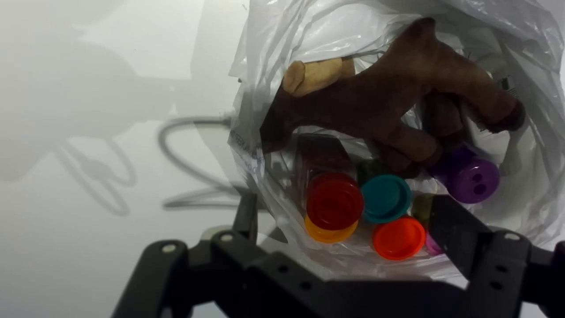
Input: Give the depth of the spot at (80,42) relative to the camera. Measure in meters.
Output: 0.289 meters
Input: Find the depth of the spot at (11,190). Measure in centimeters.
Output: 34.7 centimeters
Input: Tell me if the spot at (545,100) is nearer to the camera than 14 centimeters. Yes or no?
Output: No
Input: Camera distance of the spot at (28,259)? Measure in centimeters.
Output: 38.4 centimeters
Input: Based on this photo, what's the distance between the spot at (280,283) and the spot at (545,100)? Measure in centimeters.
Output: 27.9 centimeters
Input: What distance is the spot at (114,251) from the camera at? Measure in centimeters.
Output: 38.1 centimeters
